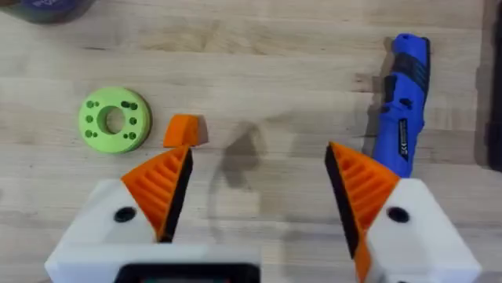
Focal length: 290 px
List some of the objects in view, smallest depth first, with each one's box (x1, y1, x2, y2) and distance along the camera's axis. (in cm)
- small orange block: [163, 114, 199, 148]; 31.6 cm
- blue cordless screwdriver: [373, 34, 431, 178]; 34.7 cm
- green plastic ring: [78, 87, 151, 153]; 37.3 cm

